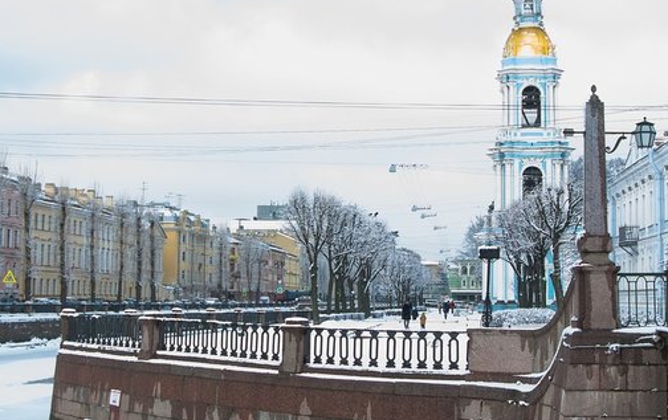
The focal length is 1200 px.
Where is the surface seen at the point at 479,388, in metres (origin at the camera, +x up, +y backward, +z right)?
(-2.94, -19.98, 2.38)

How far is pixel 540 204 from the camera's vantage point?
214ft

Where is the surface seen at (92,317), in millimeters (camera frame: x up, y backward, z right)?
(-2616, -29125, -5891)

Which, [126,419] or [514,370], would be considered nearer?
[514,370]

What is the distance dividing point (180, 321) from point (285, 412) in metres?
4.45

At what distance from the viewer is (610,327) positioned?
17602 mm

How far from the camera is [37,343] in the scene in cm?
6094

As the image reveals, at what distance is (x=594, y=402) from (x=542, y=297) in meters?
58.8

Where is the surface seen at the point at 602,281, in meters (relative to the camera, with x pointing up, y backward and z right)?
(-1.04, -17.79, 3.93)

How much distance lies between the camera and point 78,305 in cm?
7324

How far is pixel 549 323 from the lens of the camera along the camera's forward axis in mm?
19780

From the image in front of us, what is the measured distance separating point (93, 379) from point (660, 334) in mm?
13930

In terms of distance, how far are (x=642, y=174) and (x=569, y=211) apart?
14.0 feet

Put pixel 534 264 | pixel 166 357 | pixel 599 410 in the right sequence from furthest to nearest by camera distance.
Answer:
pixel 534 264, pixel 166 357, pixel 599 410

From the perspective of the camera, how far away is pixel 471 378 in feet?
66.5

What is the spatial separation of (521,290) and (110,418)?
1978 inches

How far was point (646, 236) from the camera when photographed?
205ft

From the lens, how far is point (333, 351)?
22034mm

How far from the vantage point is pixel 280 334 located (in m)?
22.6

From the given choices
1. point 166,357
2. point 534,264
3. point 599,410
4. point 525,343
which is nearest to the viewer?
point 599,410

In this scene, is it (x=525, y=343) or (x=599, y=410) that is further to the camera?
(x=525, y=343)

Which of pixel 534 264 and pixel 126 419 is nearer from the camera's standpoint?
pixel 126 419

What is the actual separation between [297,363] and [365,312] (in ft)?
190
